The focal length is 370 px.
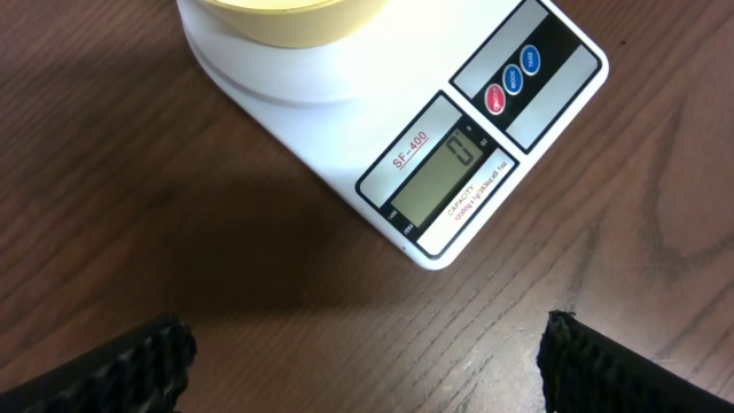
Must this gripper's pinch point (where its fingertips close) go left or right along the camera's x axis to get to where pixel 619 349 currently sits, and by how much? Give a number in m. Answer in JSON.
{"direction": "right", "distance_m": 0.052}

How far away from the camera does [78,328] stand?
0.195 meters

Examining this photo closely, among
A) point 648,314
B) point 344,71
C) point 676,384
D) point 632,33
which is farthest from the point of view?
point 632,33

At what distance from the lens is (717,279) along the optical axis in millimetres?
198

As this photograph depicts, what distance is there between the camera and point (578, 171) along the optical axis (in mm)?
205

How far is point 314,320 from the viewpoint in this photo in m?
0.195

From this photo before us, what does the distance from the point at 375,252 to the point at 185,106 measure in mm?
136

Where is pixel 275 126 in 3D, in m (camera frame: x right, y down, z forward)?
(-0.046, -0.039, 0.184)

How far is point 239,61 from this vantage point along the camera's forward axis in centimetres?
17.4

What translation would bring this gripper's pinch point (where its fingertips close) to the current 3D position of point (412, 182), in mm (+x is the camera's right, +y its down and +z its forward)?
(22, -45, 90)

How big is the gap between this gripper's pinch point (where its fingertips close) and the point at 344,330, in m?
0.104

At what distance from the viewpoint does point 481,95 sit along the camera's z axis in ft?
0.625

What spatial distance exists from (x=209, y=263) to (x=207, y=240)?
1.2cm

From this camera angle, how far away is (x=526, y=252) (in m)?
0.199

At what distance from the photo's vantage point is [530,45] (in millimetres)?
194

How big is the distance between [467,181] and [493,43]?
74 mm

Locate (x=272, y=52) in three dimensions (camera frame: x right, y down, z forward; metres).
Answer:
(-0.045, -0.070, 0.170)

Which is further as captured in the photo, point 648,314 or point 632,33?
point 632,33

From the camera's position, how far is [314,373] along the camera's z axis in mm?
191

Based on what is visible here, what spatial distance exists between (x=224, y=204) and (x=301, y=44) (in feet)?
0.313

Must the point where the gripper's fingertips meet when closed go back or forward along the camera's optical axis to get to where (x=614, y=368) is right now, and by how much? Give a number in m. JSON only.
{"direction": "back", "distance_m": 0.023}

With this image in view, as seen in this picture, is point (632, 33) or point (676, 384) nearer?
point (676, 384)

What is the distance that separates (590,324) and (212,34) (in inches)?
9.39

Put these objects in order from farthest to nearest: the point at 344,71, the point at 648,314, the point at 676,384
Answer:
1. the point at 648,314
2. the point at 344,71
3. the point at 676,384

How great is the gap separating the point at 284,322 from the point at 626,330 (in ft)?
0.589

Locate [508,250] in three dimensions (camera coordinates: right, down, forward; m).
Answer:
(0.074, 0.024, 0.199)

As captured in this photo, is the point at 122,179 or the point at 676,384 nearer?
the point at 676,384
